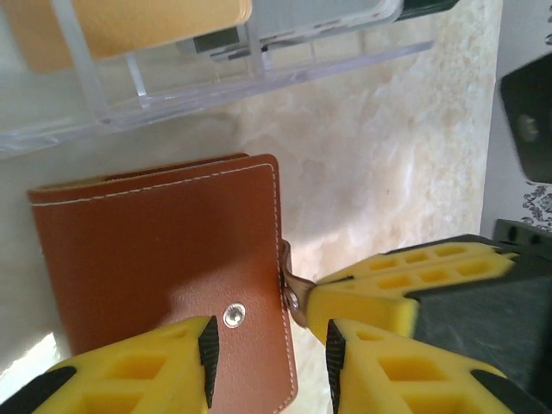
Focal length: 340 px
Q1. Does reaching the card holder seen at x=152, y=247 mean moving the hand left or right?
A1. left

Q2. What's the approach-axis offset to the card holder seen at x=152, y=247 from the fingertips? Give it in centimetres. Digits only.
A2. 1.1

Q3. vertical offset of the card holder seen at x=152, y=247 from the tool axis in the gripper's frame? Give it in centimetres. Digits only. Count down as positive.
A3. -2.1

